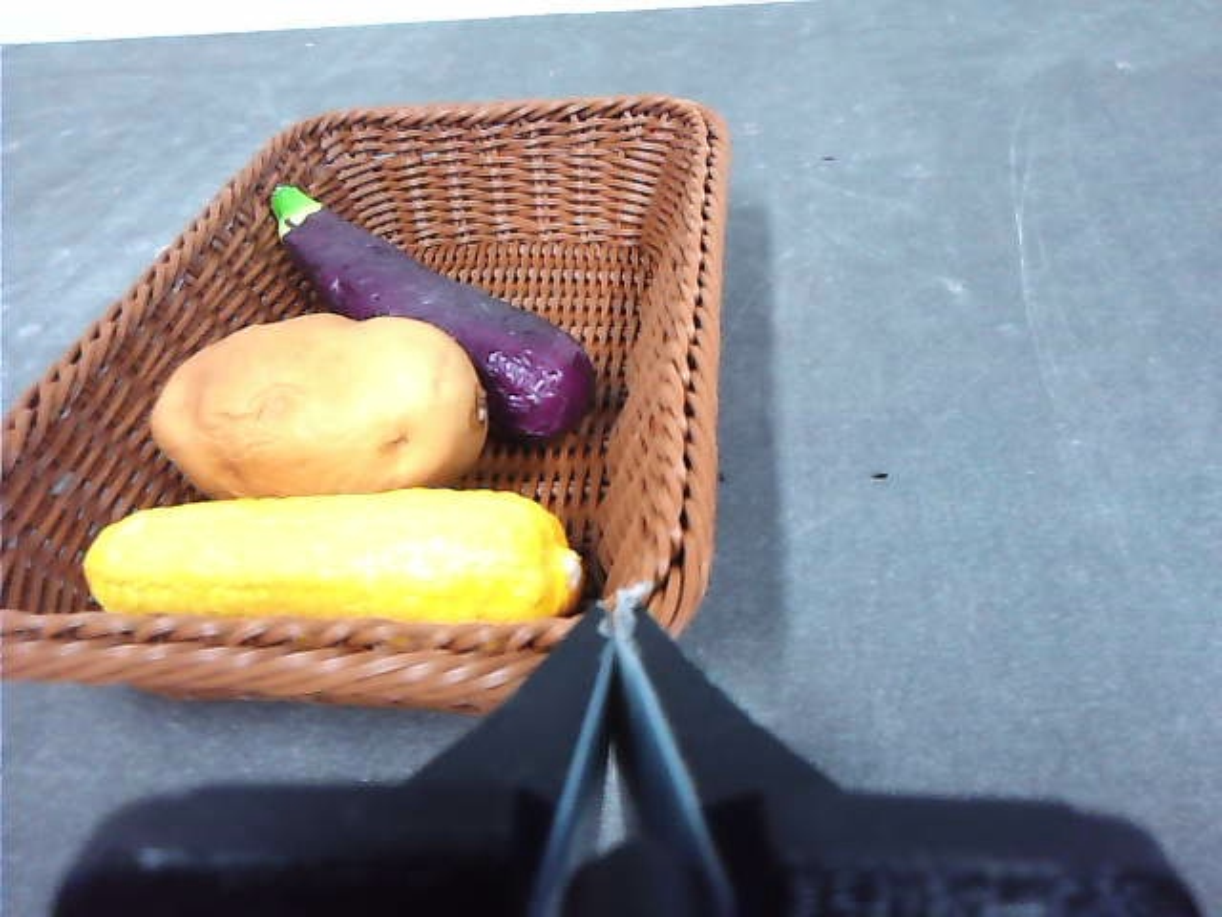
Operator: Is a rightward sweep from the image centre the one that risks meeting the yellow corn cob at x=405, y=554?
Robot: No.
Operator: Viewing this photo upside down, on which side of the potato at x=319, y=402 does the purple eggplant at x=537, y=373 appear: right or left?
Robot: Left.
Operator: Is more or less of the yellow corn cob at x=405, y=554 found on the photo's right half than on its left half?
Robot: Less.
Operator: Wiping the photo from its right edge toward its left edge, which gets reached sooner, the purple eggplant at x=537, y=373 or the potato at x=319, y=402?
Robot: The purple eggplant.
